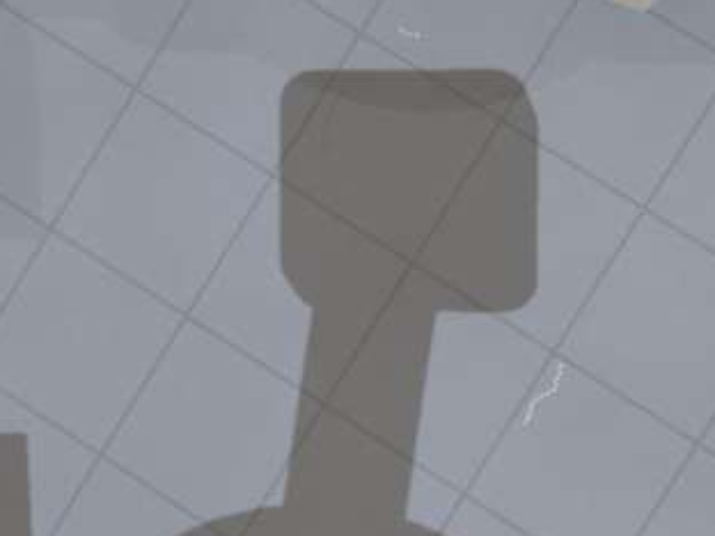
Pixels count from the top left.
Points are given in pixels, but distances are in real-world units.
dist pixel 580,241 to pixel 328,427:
4.2 cm
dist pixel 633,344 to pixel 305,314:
4.4 cm
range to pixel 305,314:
17.8 cm
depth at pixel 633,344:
16.9 cm
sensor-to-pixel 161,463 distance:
18.0 cm
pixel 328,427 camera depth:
17.6 cm
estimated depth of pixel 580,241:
17.1 cm
